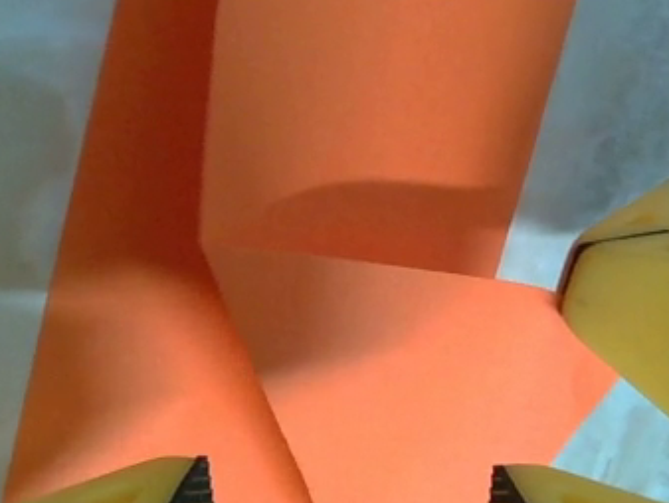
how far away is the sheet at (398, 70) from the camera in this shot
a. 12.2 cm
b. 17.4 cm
a
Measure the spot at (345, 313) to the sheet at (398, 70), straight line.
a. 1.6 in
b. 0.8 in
a
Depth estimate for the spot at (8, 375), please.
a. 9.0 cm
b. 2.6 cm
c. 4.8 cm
a
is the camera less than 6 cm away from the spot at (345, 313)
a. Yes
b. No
b
